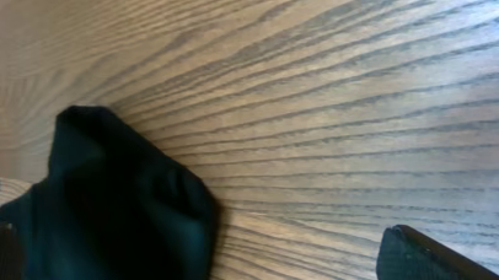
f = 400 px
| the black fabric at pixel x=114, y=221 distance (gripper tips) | 16.6 centimetres |
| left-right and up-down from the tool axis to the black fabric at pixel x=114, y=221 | left 5.4 centimetres / down 10.1 centimetres |
